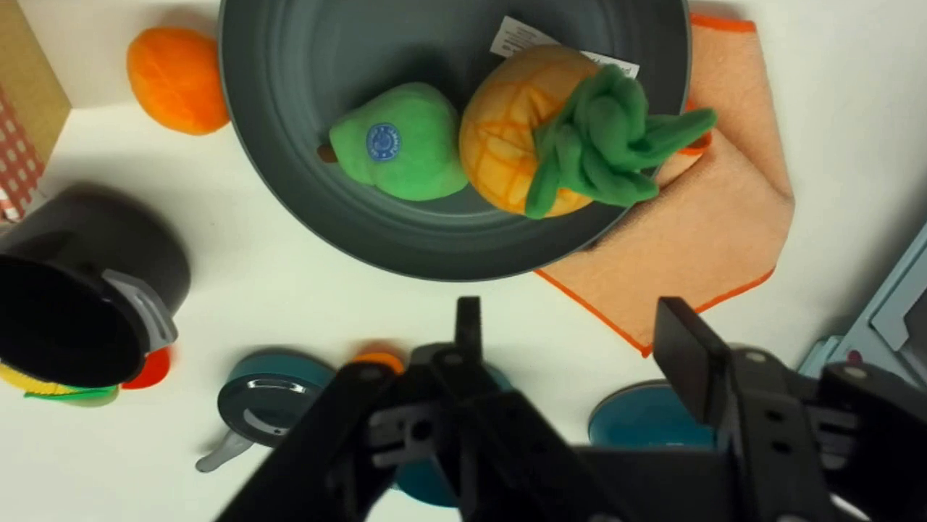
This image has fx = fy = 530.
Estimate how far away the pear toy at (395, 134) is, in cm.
27.9
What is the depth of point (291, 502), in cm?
8.2
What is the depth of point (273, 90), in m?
0.309
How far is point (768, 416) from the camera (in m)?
0.096
